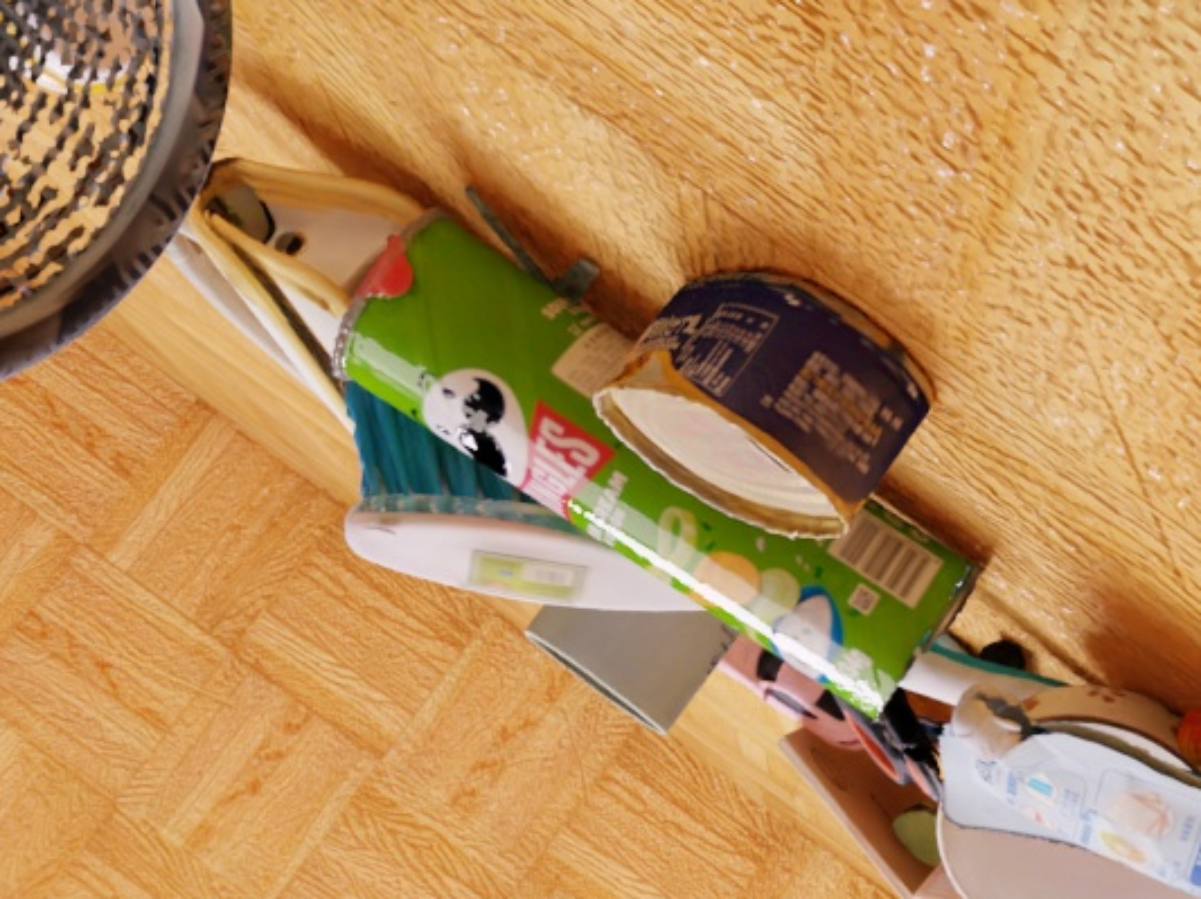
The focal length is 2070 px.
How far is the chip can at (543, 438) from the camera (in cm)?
74.5
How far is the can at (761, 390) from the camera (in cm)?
64.2
